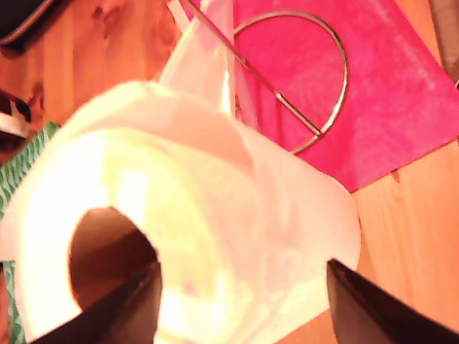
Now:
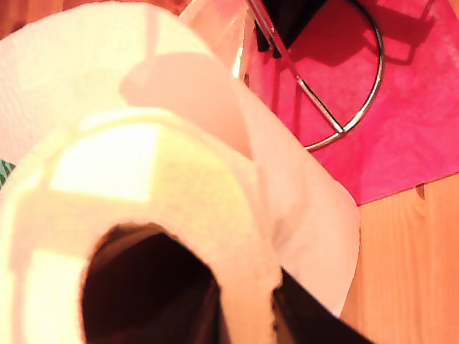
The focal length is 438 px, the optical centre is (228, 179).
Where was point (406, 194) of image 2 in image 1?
[383, 181]
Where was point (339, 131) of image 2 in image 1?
[317, 134]
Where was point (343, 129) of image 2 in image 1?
[321, 131]
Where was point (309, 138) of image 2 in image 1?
[293, 143]
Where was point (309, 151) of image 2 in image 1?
[295, 154]
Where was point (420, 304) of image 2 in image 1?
[409, 278]
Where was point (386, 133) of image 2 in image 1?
[358, 129]
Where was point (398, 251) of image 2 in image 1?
[382, 233]
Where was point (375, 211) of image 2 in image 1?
[358, 200]
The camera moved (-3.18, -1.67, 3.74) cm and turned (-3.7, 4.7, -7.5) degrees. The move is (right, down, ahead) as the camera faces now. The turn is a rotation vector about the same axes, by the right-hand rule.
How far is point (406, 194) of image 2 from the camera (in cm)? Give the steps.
Same point in image 1: (383, 181)
Lens distortion: small
With the camera's turn undone = (383, 181) rotated by (3.7, -4.7, 7.5) degrees = (344, 170)
Shift in x = 344 - 406 = -62 px
Pixels from centre = 344 - 228 = 116 px
Depth = (focal length * move right - pixels from centre * move ahead) / shift = (438 * (-3.18) - 116 * 3.74) / (-62) = (-1392.84 - 433.84) / (-62) = -1826.68 / (-62) = 29.5 cm
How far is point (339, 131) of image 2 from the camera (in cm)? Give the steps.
Same point in image 1: (317, 134)
Lens distortion: small
With the camera's turn undone = (317, 134) rotated by (3.7, -4.7, 7.5) degrees = (288, 116)
Shift in x = 288 - 339 = -51 px
Pixels from centre = 288 - 228 = 60 px
Depth = (focal length * move right - pixels from centre * move ahead) / shift = (438 * (-3.18) - 60 * 3.74) / (-51) = (-1392.84 - 224.4) / (-51) = -1617.24 / (-51) = 31.7 cm
